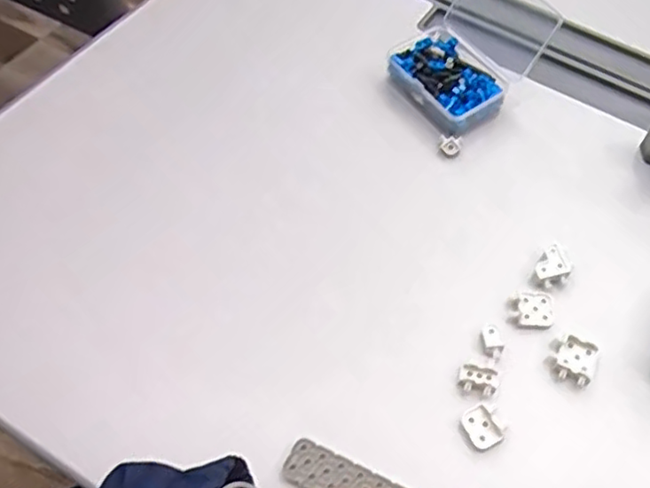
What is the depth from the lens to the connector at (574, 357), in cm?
41.9
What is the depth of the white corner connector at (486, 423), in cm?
39.2
